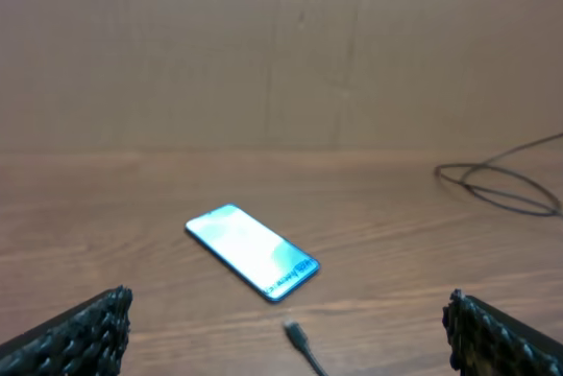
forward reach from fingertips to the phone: 23.2 centimetres.
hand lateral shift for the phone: Left by 3.2 centimetres.
